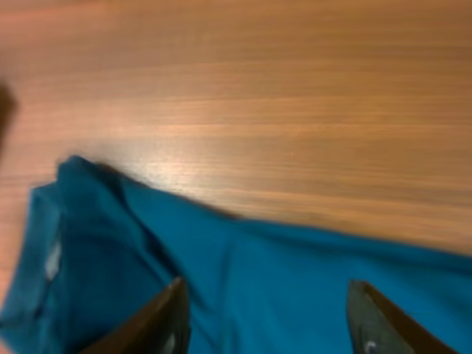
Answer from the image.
* **fingertips → the blue fabric at <268, 271>:** 18cm
